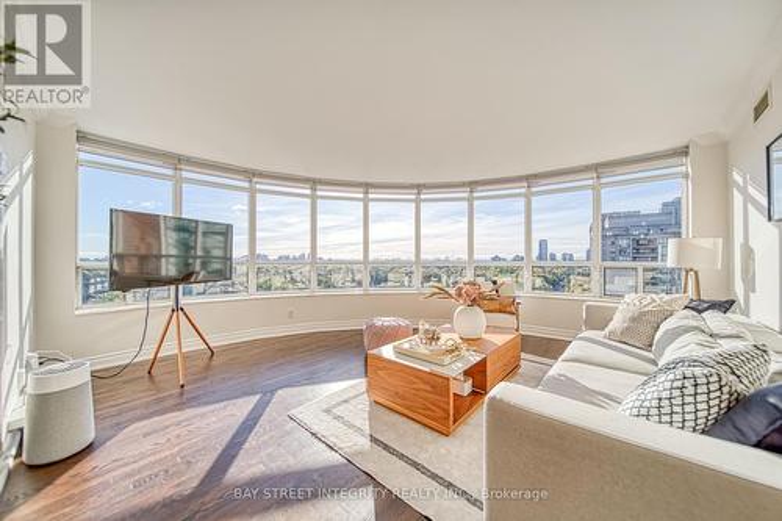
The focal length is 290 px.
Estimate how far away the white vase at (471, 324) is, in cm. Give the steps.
Edges: (452, 322), (487, 322)
True size ≈ 30.4 cm
Apparent size = 487 − 452 = 35 px
Depth = focal length × true size / apparent size = 290 × 30.4 / 35 = 251.9 cm
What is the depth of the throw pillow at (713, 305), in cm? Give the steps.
Edges: (684, 306), (734, 305)
True size ≈ 39.6 cm
Apparent size = √((734 − 684)² + (306 − 305)²) = 50 px
Depth = focal length × true size / apparent size = 290 × 39.6 / 50 = 229.7 cm
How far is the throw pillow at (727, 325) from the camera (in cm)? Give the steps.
Edges: (702, 314), (754, 340)
True size ≈ 34.3 cm
Apparent size = √((754 − 702)² + (340 − 314)²) = 58 px
Depth = focal length × true size / apparent size = 290 × 34.3 / 58 = 171.5 cm
